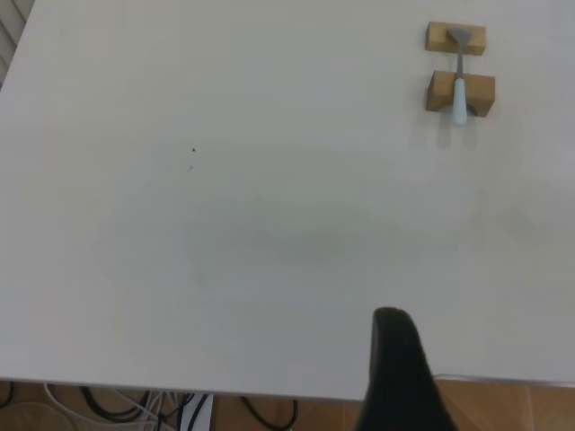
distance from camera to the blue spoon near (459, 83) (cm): 55
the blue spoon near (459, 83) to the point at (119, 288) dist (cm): 38
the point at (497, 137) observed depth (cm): 56
